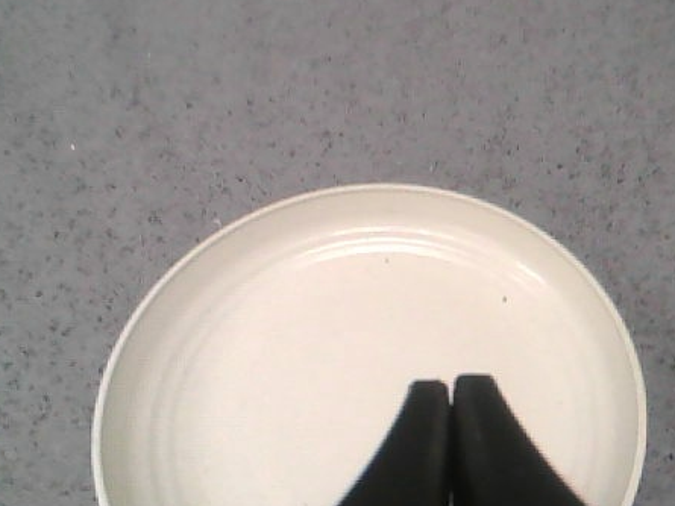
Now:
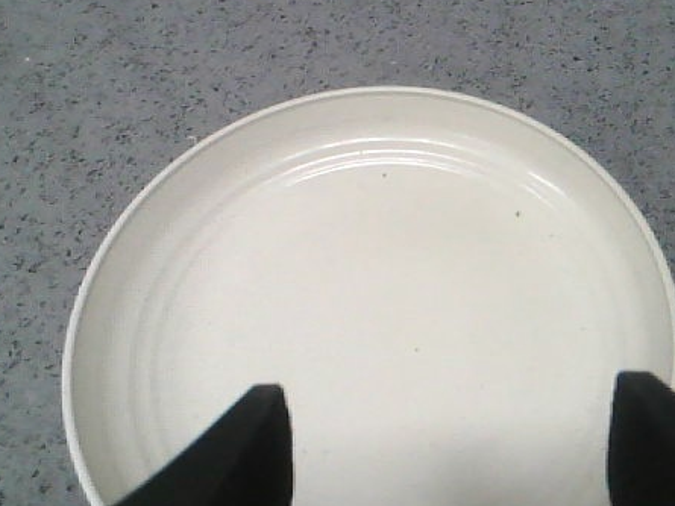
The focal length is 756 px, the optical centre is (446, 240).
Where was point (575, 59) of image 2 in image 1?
[559, 167]
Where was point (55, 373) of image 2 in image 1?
[81, 426]
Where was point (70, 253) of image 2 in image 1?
[101, 319]
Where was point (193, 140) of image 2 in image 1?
[218, 223]
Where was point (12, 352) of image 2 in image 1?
[43, 405]
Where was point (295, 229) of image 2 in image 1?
[305, 305]
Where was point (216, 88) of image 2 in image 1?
[240, 179]
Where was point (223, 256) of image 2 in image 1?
[240, 327]
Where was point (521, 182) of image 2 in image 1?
[508, 271]
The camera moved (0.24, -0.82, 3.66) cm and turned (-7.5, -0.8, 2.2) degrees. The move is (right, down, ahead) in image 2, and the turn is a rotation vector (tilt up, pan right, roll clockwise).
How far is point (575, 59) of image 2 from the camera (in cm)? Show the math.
Same point in image 1: (559, 167)
Lens distortion: small
With the camera's turn undone = (559, 167) rotated by (7.5, 0.8, -2.2) degrees = (568, 60)
Parallax in x = 568 − 575 = -7 px, too small to triangulate
Depth ≈ 34.9 cm
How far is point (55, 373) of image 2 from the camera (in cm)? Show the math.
Same point in image 1: (81, 426)
Lens distortion: small
With the camera's turn undone = (81, 426) rotated by (7.5, 0.8, -2.2) degrees = (108, 336)
Parallax in x = 108 − 55 = 53 px
Pixels from centre = 108 − 446 = -338 px
Depth = (focal length × move right − pixels from centre × move ahead) ÷ parallax = (756 × 0.24 − (-338) × 3.66) ÷ 53 = (181.44 − (-1237.08)) ÷ 53 = 1418.52 ÷ 53 = 26.8 cm
